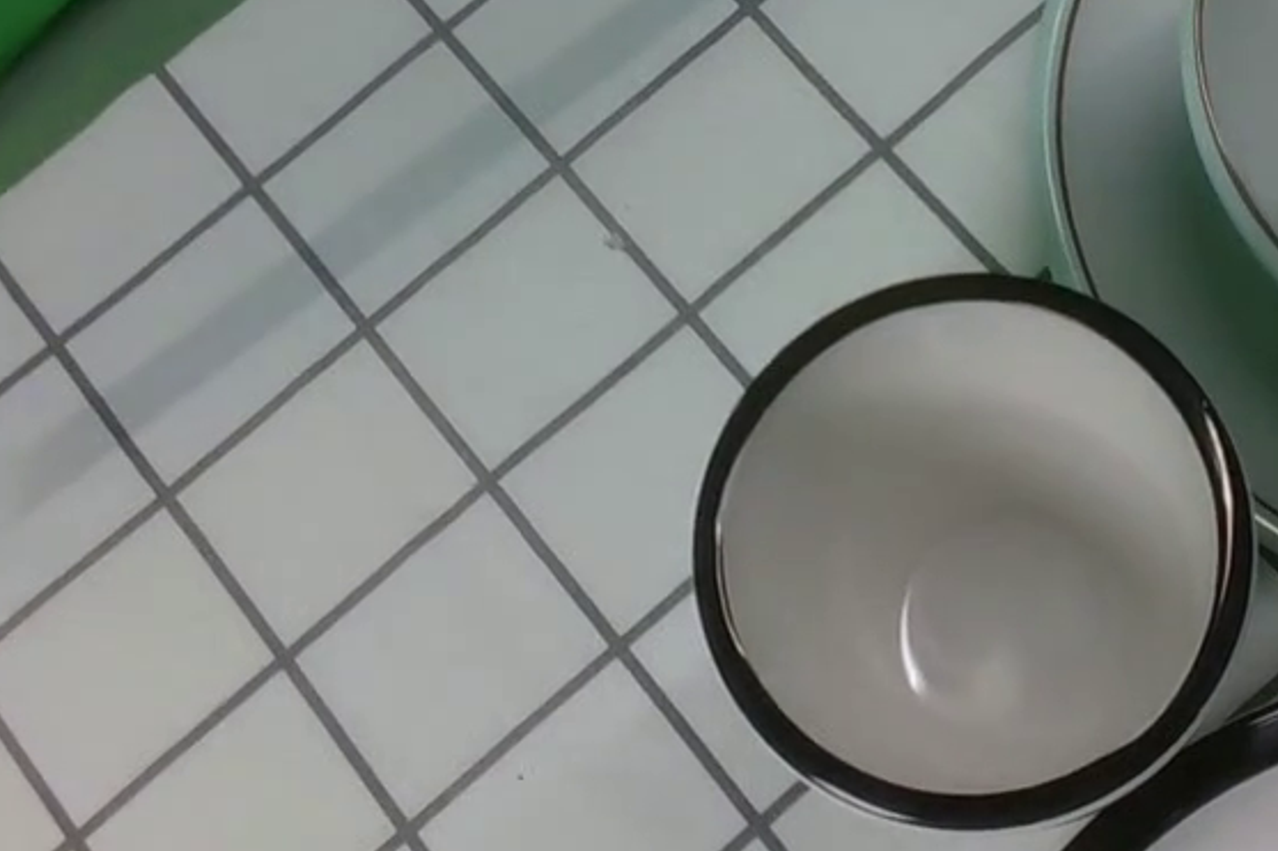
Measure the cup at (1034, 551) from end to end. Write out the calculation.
Real size ≈ 7.5 cm
Opposite edges: (694, 551), (1251, 551)
Size in pixels = 1251 − 694 = 557 px
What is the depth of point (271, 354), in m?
0.389
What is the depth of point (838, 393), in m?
0.299
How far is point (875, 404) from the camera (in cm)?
30.6
